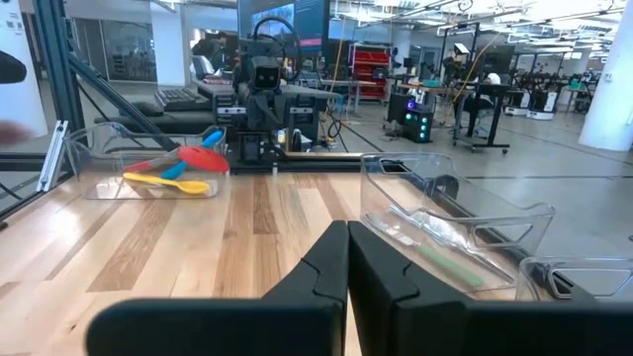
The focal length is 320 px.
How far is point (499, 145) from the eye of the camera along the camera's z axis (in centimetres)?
477.5

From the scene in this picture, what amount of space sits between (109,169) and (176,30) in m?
4.39

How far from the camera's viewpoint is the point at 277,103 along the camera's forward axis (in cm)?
56.5

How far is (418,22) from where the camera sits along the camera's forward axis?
16.802ft

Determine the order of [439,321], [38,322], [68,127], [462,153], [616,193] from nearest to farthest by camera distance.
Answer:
[439,321] → [38,322] → [68,127] → [616,193] → [462,153]

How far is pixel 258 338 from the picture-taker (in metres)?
0.03

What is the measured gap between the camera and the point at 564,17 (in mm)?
4893

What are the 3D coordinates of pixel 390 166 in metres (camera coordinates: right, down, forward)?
(0.185, -0.030, 0.813)

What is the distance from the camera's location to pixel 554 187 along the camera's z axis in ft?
11.09

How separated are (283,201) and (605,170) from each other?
5.09m

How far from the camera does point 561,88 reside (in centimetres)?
540.3

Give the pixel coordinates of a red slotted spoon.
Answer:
(203, 156)

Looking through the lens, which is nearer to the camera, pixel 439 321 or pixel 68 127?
pixel 439 321

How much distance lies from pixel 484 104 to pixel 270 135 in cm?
448.9

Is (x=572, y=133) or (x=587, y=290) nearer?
(x=587, y=290)

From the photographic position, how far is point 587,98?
5.38 metres

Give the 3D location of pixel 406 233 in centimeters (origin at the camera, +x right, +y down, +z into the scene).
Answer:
(14.1, 8.8, 50.8)

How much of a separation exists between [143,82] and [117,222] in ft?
15.20
